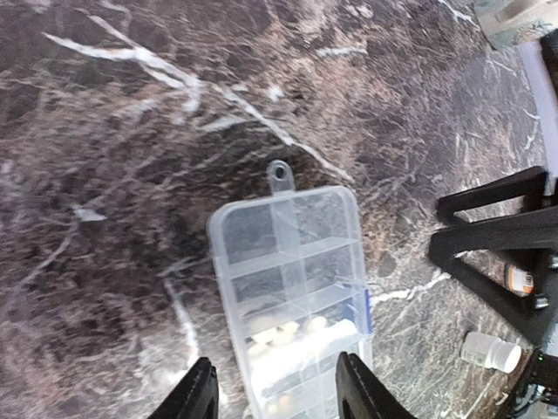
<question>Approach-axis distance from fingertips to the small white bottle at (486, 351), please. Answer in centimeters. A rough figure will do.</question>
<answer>Still 7 centimeters.</answer>
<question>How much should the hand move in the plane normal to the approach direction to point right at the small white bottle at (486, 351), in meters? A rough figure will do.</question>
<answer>It's 0.18 meters right and 0.10 meters down in the gripper's frame.</answer>
